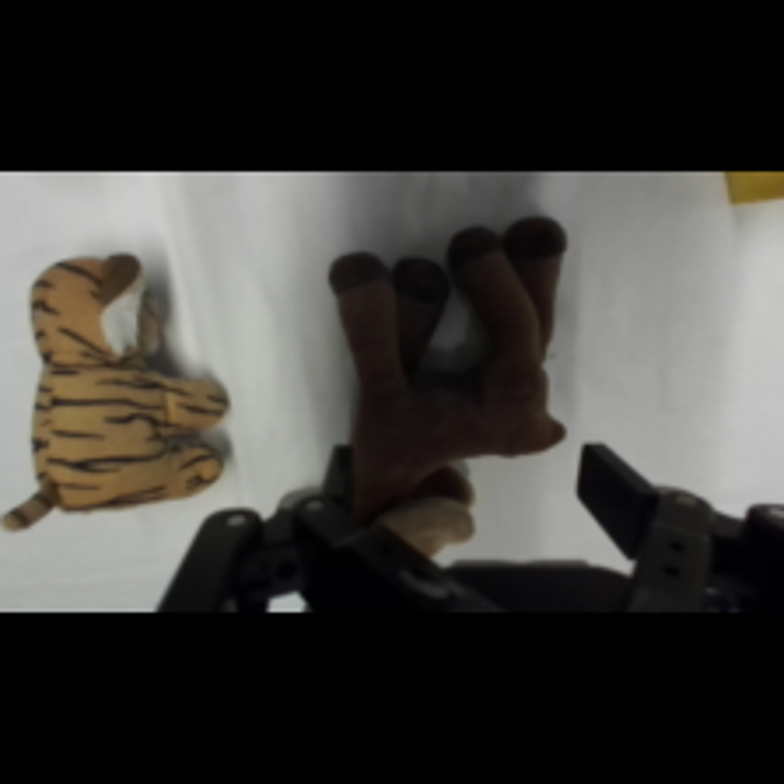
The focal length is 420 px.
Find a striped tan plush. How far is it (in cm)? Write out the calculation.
Position in the image: (110, 400)
Endpoints: (112, 507), (142, 267)
Size in the image = √((142 - 112)² + (507 - 267)²) = 242 px
Real size ≈ 12.2 cm
Depth = focal length × real size / size in the image = 420 × 12.2 / 242 = 21.2 cm
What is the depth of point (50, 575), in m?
0.31
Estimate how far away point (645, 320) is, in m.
0.25
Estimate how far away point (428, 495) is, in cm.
24.4
